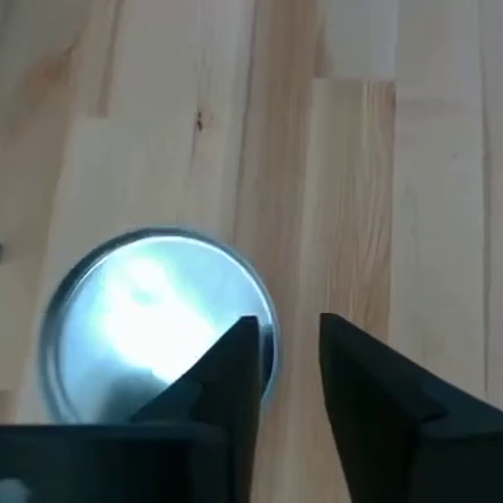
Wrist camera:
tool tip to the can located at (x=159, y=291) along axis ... 10.9 centimeters
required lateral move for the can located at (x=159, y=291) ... left
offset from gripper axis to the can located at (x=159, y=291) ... 5.3 centimeters to the left / 3.8 centimeters down
